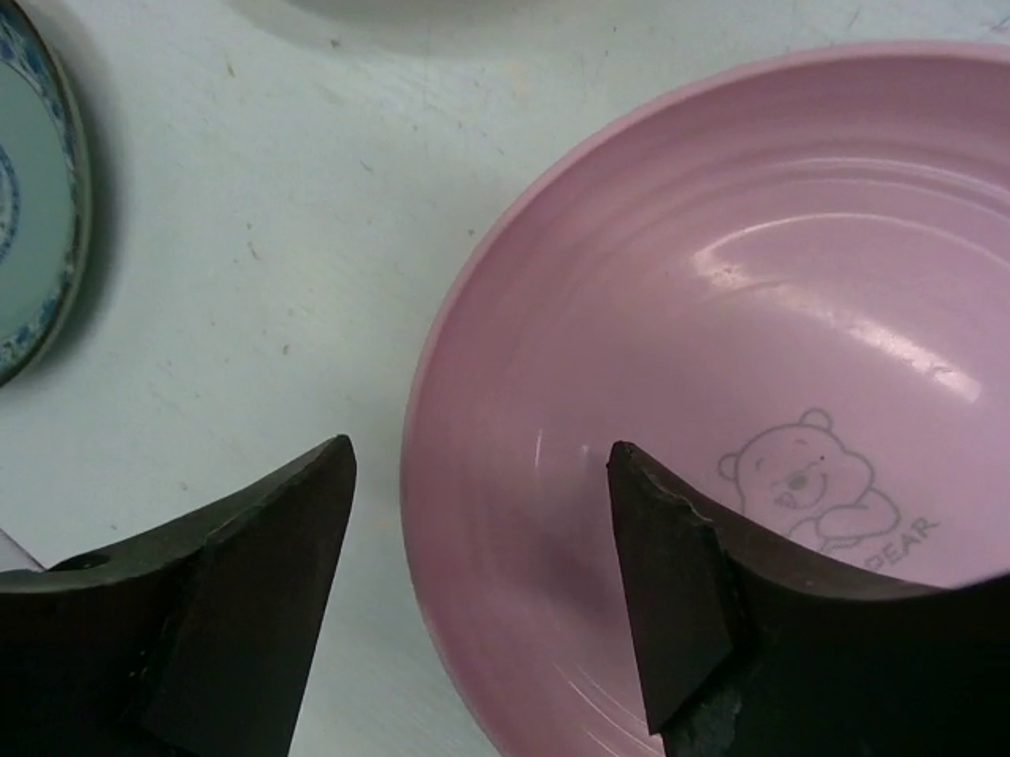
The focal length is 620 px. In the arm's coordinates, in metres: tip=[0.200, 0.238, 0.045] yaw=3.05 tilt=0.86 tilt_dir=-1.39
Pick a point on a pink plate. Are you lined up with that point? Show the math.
Pink plate: at (758, 284)
Going straight down, the gripper lands at: (509, 441)
Offset right in the image ≈ 0.064 m
Offset up in the image ≈ 0.043 m
Image right, in the arm's axes = (cos(yaw), sin(yaw)) = (cos(3.05), sin(3.05)) = (-0.996, 0.091)
Image up, in the arm's axes = (-sin(yaw), cos(yaw)) = (-0.091, -0.996)
Move = offset right × image right + offset up × image up = 0.064 × (-0.996, 0.091) + 0.043 × (-0.091, -0.996) = (-0.068, -0.037) m
Goal = tip + move = (0.200, 0.238) + (-0.068, -0.037) = (0.132, 0.201) m
Length of the move = √((-0.068)² + (-0.037)²) = 0.077 m
Lined up (within 0.02 m)? 0.077 ≥ 0.02, so no
